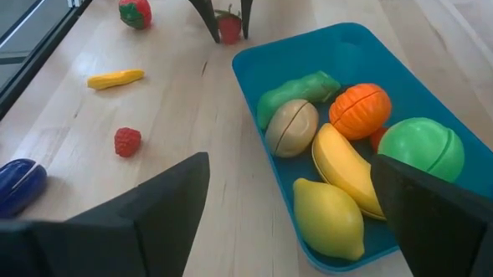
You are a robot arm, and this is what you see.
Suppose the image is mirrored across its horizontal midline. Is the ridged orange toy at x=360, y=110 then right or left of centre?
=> right
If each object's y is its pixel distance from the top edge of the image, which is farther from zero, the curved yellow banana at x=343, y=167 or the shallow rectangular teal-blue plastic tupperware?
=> the curved yellow banana
